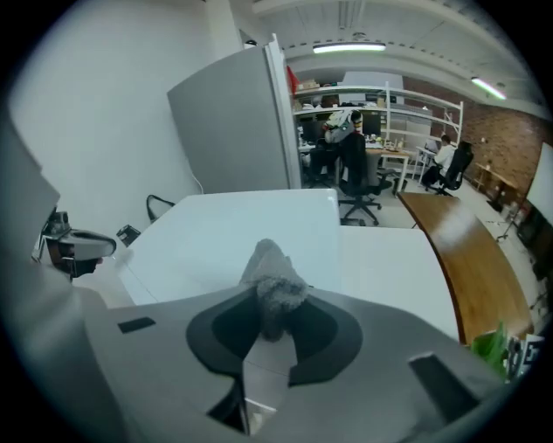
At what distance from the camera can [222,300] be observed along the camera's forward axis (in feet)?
0.210

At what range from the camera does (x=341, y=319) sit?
50 mm

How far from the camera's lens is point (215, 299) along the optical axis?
2.53 inches

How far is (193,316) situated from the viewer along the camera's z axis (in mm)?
47

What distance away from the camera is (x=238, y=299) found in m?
0.069

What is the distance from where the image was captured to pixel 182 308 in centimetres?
5.2

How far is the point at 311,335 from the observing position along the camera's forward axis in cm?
6.7
